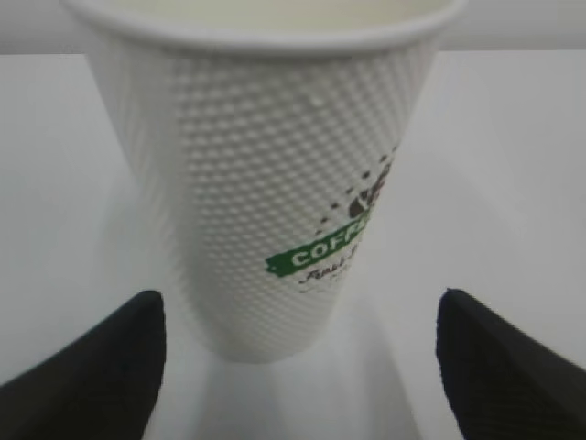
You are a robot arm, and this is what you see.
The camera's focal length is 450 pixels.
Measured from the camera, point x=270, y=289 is 118 mm away.
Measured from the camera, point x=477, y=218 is 215 mm away.
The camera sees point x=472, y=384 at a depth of 99 mm.
